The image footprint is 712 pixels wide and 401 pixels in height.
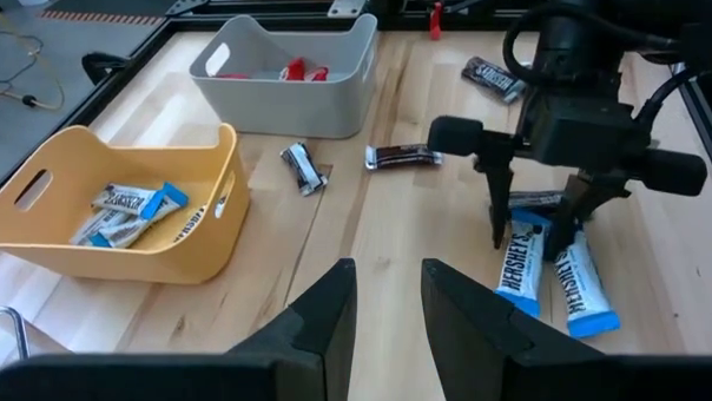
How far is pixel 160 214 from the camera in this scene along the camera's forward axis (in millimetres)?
376

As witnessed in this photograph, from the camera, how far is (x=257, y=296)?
0.325 meters

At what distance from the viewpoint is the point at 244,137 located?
1.507ft

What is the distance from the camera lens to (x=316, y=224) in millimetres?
366

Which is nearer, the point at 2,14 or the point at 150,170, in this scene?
the point at 150,170

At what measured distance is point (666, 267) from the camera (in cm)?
29.9

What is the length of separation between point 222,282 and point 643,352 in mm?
331

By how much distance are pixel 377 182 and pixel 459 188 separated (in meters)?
0.081

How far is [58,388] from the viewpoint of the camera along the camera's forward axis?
3.5 cm

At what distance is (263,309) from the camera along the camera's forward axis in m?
0.317

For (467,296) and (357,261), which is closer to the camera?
(467,296)

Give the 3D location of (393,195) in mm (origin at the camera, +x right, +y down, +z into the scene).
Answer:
(36, -5, 377)

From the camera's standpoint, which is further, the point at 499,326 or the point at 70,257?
the point at 70,257

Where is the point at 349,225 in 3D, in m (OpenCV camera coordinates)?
(-0.006, 0.024, 0.360)

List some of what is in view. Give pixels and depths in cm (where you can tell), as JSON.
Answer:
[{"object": "orange basket", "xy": [117, 216], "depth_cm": 38.4}, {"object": "grey basket", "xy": [288, 73]}]

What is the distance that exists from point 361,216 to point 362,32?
0.237 m

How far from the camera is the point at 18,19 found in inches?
112.45

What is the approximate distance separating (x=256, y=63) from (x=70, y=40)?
9.284 feet
